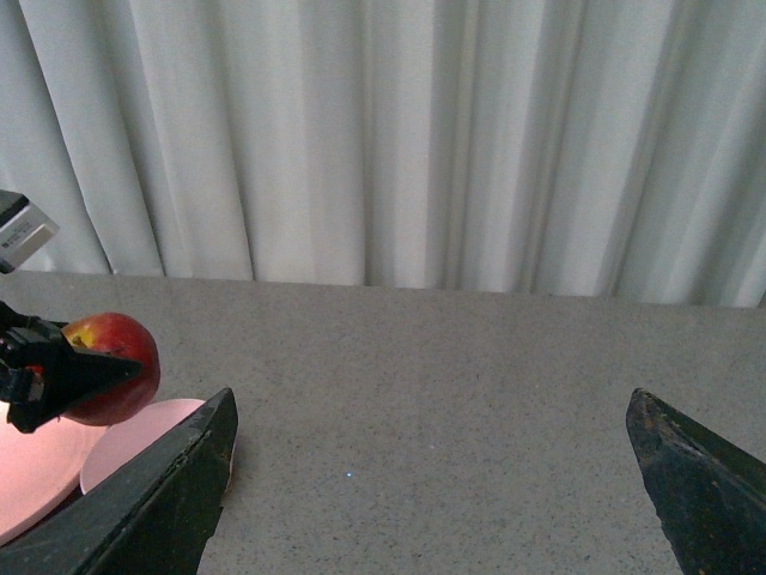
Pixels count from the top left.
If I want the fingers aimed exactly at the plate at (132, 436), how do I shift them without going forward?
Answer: Left 0.24 m / down 0.26 m.
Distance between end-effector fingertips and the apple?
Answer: 0.31 m.
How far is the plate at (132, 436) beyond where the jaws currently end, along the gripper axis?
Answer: 0.23 m.
